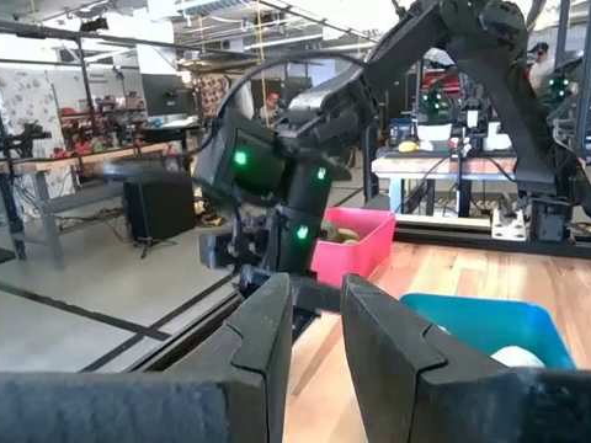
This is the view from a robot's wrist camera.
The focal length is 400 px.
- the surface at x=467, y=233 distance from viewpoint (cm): 74.3
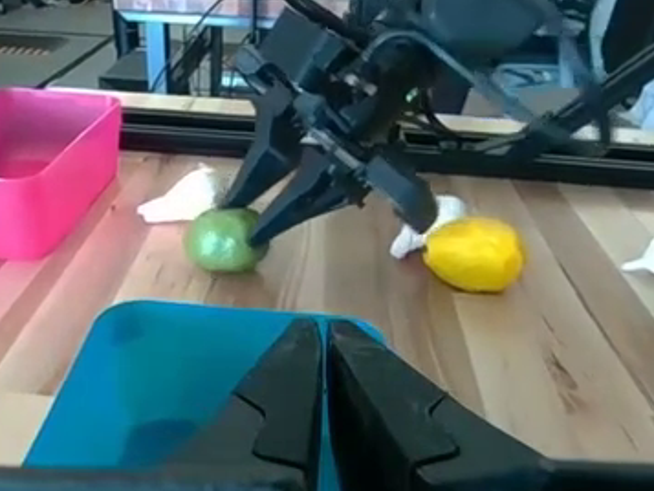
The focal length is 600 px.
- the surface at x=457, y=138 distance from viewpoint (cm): 61.0
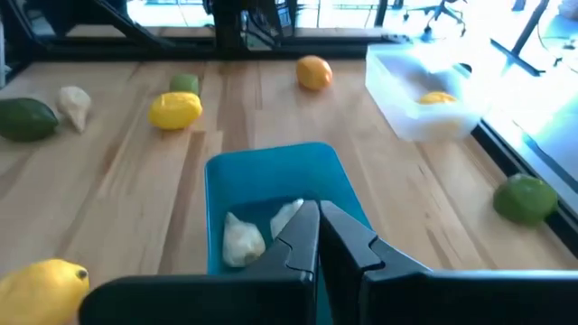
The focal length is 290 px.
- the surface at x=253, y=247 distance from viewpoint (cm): 24.6
